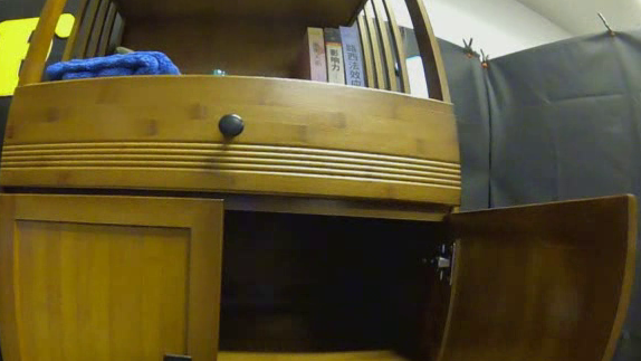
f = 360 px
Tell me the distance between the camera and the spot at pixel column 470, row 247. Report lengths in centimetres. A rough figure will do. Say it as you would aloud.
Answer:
Thirty-six centimetres.
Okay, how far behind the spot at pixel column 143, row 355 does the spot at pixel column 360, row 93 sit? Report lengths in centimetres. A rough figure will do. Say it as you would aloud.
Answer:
Ten centimetres.
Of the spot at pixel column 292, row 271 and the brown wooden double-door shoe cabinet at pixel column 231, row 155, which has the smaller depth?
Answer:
The brown wooden double-door shoe cabinet at pixel column 231, row 155.
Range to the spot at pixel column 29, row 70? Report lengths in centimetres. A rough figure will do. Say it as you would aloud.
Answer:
Thirty-five centimetres.
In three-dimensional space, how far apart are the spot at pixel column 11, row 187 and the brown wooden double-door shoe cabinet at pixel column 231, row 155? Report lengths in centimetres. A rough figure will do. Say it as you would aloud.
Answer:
Twenty-seven centimetres.
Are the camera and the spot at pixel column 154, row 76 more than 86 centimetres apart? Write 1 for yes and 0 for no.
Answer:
0
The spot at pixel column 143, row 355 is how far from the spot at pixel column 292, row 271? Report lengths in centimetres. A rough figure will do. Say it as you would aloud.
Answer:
Forty-two centimetres.
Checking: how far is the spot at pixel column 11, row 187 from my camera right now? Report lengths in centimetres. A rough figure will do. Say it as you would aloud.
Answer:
Thirty centimetres.
